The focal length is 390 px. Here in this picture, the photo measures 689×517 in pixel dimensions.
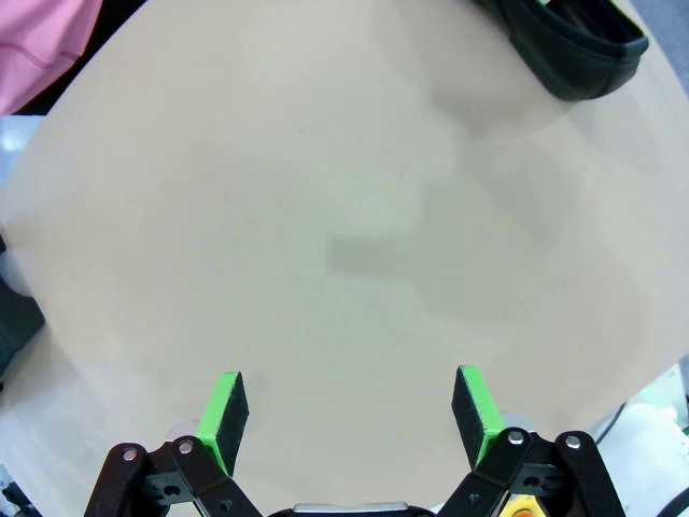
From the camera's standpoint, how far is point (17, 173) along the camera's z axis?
35.2 centimetres

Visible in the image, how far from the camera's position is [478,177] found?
0.940 feet

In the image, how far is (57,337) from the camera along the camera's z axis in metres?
0.39

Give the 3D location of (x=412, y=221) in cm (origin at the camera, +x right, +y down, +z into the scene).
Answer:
(5.3, -3.6, 30.1)

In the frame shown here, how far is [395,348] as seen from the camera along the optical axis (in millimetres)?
324

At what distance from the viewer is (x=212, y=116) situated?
307 mm

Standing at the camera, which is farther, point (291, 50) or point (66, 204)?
point (66, 204)

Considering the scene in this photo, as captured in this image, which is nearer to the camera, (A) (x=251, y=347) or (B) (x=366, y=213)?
(B) (x=366, y=213)

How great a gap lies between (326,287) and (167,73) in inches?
9.69

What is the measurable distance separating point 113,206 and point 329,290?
232 mm

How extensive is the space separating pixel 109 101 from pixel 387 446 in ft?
1.44

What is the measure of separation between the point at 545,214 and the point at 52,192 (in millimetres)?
498

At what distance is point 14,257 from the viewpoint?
14.86 inches

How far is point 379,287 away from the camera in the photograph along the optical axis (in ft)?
1.03

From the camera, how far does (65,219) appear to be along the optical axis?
1.154ft

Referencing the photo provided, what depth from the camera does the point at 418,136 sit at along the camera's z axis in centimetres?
28.7

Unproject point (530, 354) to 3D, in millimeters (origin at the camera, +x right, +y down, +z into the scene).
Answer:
(161, 76, 308)

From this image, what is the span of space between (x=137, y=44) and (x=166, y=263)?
0.728 ft

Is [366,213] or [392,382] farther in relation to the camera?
[392,382]

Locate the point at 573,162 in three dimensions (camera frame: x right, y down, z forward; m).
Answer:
(0.185, -0.085, 0.271)

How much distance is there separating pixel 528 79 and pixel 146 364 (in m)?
0.45
